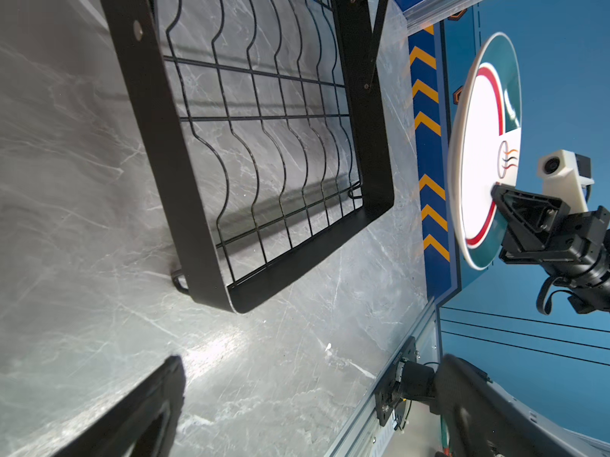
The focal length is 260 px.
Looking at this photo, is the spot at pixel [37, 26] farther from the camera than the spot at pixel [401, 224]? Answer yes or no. no
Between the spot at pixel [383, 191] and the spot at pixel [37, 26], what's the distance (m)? 0.346 m
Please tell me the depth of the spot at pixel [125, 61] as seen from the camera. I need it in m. 0.145 m
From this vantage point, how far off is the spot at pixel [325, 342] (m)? 0.345 m
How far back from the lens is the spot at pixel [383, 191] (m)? 0.364 m
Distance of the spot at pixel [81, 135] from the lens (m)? 0.160 m
